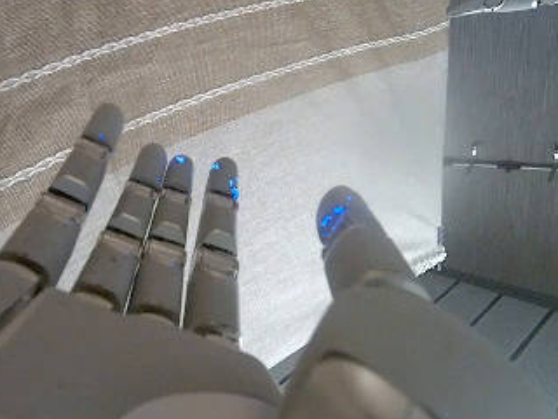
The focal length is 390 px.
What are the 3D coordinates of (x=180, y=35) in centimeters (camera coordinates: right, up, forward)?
(-16.0, 25.6, 61.0)

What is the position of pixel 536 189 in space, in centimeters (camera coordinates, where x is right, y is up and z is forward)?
(107.8, 7.5, 201.8)

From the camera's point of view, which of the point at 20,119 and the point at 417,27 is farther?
the point at 417,27

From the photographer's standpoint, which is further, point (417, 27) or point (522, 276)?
point (522, 276)

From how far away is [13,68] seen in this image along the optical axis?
458 millimetres

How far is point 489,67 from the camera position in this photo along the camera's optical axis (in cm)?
197.9

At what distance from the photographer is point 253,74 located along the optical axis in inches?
28.20

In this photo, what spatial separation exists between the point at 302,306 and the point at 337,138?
0.349 meters

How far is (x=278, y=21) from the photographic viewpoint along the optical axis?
2.423 feet

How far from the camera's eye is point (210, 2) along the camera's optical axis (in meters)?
0.638

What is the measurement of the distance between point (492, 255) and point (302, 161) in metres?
1.730

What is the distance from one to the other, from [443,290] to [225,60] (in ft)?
6.536

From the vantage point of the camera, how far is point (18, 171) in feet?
1.570

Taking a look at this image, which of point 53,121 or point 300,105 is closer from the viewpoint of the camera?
point 53,121

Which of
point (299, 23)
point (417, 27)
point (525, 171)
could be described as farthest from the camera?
point (525, 171)

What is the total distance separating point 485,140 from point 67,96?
1.985 metres

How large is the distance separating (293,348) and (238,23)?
639mm

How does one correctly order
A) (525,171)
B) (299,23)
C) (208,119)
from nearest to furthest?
(208,119) → (299,23) → (525,171)

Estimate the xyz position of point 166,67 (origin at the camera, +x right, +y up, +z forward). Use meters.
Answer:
(-0.181, 0.209, 0.602)

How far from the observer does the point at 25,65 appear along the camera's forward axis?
467 mm

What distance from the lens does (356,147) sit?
941mm

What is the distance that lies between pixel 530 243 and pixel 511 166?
346 mm

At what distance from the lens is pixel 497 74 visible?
6.456ft
